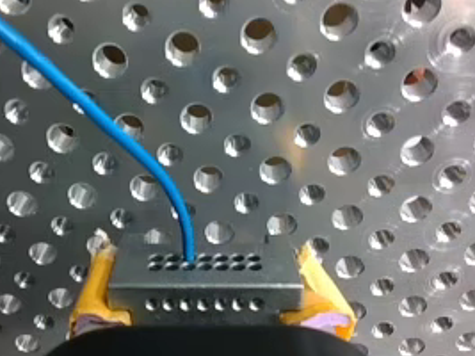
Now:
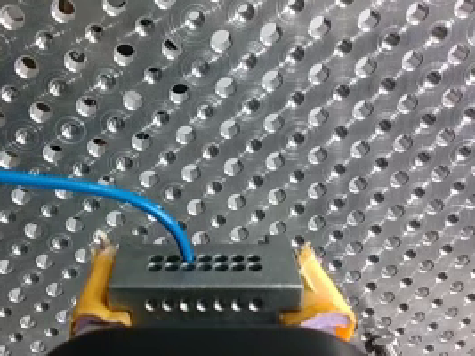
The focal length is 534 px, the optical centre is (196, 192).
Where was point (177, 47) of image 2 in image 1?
out of view
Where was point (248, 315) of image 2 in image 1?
moved
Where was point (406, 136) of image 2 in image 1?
out of view
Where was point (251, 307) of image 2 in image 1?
moved
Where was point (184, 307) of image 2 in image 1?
moved
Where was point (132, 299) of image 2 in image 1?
moved
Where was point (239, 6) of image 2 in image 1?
out of view
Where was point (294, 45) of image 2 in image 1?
out of view
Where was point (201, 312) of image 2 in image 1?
moved
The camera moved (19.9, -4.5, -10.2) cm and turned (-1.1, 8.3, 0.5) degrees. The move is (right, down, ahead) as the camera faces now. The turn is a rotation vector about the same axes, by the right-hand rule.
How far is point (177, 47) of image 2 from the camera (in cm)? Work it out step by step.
Match in image 1: out of view, so can't triangulate
Depth ≈ 22.0 cm
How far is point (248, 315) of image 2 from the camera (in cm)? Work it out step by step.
Match in image 1: it moved, so can't triangulate
Depth ≈ 11.3 cm
